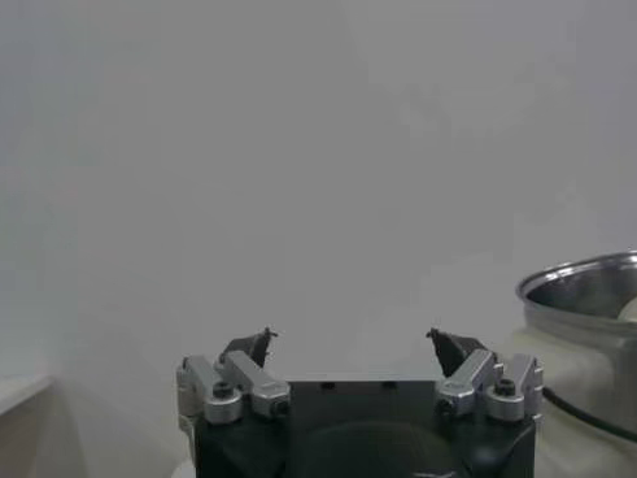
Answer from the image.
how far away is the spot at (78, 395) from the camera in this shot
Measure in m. 0.641 metres
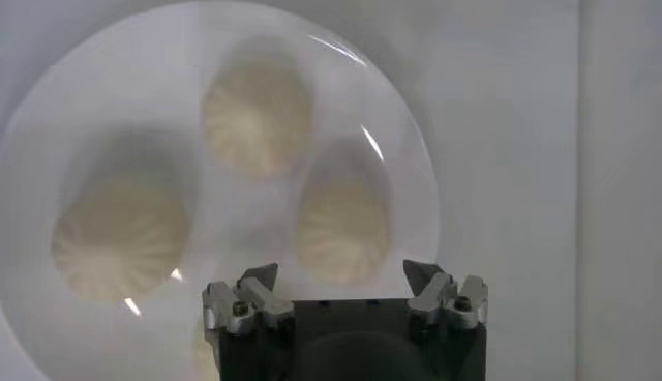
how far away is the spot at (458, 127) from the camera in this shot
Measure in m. 0.320 metres
